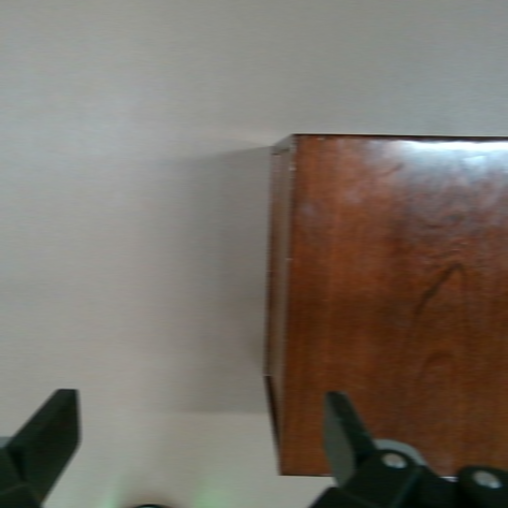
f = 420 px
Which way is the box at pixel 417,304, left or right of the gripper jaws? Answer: Right
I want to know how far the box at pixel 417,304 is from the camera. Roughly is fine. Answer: Approx. 39 cm
